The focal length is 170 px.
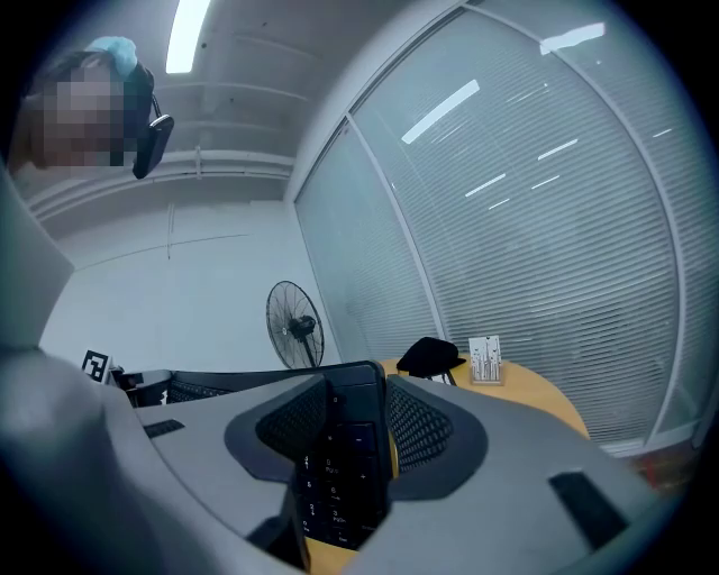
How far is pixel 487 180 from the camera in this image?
1.691ft

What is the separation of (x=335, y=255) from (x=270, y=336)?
89.1 cm

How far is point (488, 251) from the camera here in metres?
0.58

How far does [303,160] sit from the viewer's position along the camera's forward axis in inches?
56.36

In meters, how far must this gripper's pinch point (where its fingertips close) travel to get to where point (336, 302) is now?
1.37

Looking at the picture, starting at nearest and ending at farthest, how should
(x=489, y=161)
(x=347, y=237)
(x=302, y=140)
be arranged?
(x=489, y=161), (x=347, y=237), (x=302, y=140)

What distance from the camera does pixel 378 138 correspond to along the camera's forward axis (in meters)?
0.82

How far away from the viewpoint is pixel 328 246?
1.40 m

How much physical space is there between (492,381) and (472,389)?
6.5cm

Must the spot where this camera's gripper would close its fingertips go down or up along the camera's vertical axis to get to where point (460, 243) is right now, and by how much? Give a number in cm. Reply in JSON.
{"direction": "up", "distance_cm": 24.7}

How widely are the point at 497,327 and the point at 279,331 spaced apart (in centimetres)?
146.2

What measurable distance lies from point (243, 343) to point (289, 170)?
190.5 cm

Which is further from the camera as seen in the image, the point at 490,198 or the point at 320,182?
the point at 320,182

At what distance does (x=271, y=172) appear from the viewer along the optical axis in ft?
5.03

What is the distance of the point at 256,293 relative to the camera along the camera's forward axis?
145.9cm

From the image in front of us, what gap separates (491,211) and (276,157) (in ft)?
6.45

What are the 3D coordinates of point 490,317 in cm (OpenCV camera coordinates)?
(56.1, 12.6, 61.2)

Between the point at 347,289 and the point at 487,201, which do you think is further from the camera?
the point at 347,289

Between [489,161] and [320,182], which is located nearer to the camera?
[489,161]

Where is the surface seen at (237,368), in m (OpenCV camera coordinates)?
(-1.034, 0.694, 1.186)

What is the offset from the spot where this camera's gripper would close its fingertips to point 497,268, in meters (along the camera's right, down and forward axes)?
(0.561, -0.128, 0.461)

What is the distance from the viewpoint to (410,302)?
2.995ft

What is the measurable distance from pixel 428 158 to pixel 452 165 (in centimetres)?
12.7

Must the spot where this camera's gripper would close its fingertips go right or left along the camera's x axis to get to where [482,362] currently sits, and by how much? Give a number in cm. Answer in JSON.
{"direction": "right", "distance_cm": 37.9}

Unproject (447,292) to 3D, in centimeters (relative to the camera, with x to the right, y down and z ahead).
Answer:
(41.9, 2.3, 74.6)

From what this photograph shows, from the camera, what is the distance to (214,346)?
3.702ft

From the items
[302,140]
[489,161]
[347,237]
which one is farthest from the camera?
[302,140]
